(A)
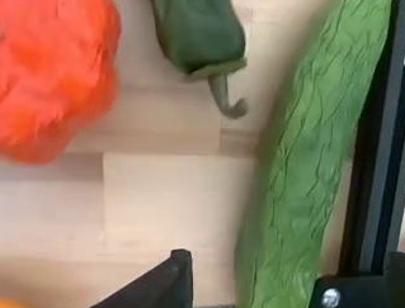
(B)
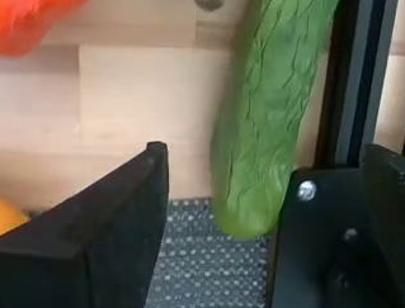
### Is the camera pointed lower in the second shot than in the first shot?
yes

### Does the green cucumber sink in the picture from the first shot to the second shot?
no

